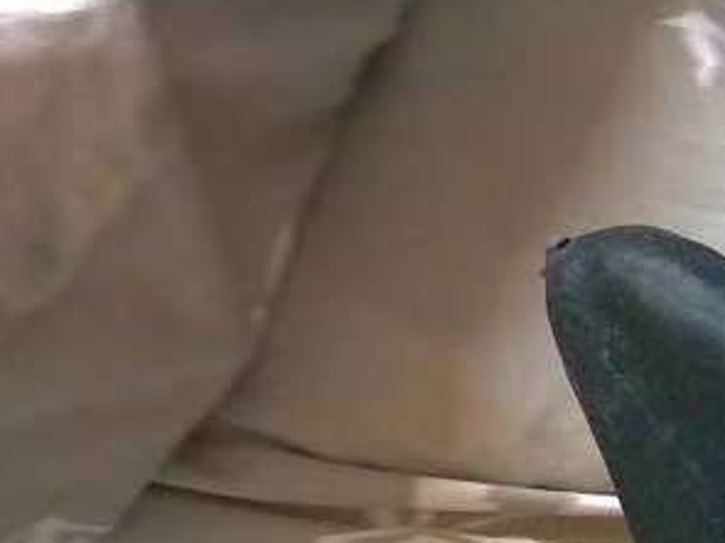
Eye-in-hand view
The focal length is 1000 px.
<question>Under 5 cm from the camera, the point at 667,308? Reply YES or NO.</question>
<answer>NO.</answer>
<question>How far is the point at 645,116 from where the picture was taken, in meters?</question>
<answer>The camera is 0.327 m from the point at 645,116.</answer>
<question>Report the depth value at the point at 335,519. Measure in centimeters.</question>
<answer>That's 28.3 cm.</answer>
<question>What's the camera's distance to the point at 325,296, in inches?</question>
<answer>Depth: 11.3 in.</answer>
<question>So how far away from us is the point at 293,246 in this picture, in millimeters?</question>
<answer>It's 284 mm away.</answer>
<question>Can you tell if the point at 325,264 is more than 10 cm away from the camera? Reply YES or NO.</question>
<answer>YES.</answer>
